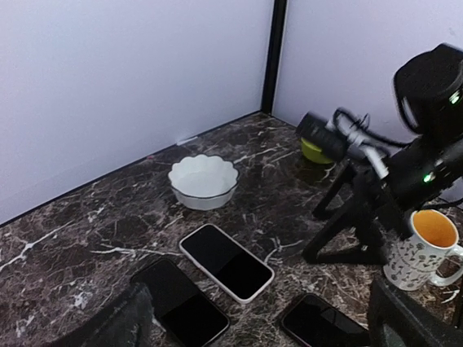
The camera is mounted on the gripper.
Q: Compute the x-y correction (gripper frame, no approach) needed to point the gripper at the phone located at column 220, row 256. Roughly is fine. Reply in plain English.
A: Shift 57 millimetres left and 229 millimetres down.
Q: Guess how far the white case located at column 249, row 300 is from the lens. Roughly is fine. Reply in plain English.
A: Somewhere near 358 millimetres.
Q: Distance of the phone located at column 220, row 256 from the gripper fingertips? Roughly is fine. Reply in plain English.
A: roughly 343 millimetres
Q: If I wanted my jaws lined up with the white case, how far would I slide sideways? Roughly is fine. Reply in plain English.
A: Probably 11 millimetres left.
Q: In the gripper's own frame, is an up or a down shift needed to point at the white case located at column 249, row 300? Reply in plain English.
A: The gripper should go down.
